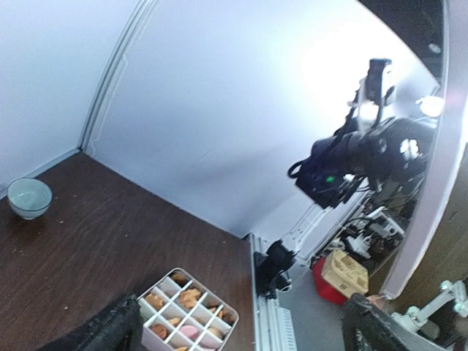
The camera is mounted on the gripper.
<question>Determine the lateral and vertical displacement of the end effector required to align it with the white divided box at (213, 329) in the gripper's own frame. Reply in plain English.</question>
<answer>To center the white divided box at (213, 329) on the tool axis, the gripper moves 5.8 centimetres to the left and 36.9 centimetres down.</answer>
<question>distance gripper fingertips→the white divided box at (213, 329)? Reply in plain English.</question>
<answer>Measured from the fingertips, the white divided box at (213, 329) is 43.2 centimetres away.</answer>
